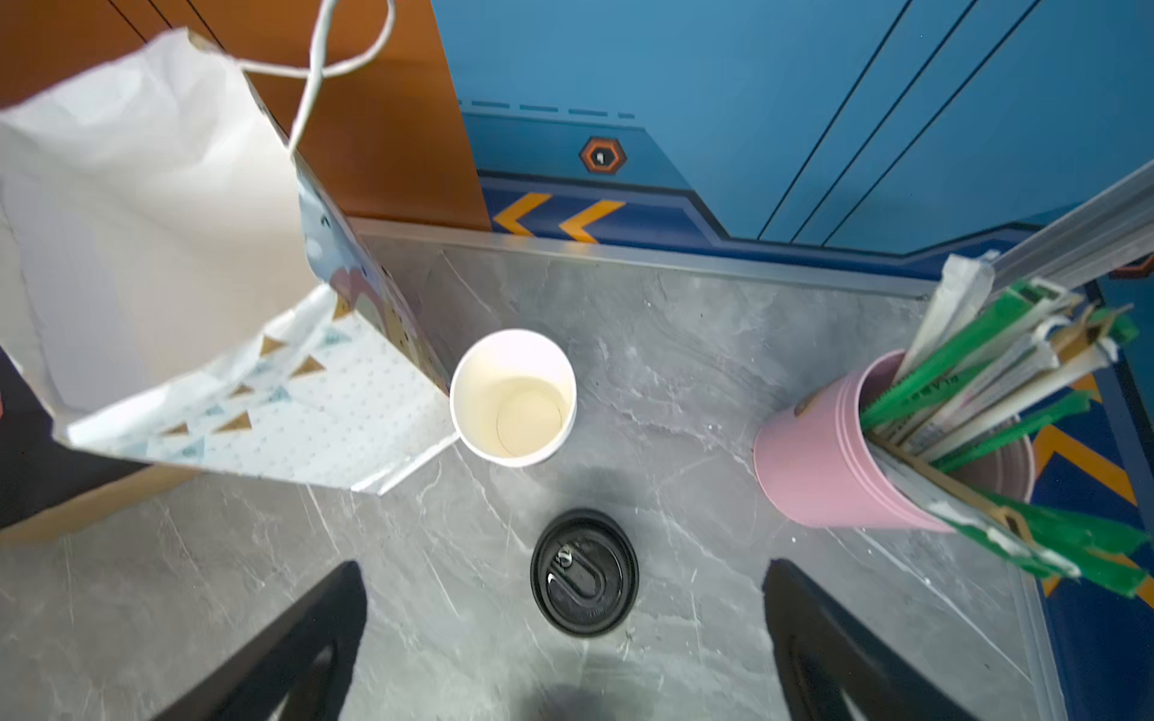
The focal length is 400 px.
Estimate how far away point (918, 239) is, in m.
0.439
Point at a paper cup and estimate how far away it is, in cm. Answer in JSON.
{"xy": [514, 384], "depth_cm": 33.9}
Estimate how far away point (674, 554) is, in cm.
37.4
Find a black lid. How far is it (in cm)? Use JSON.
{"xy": [583, 554], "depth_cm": 32.5}
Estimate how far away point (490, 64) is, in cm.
33.4
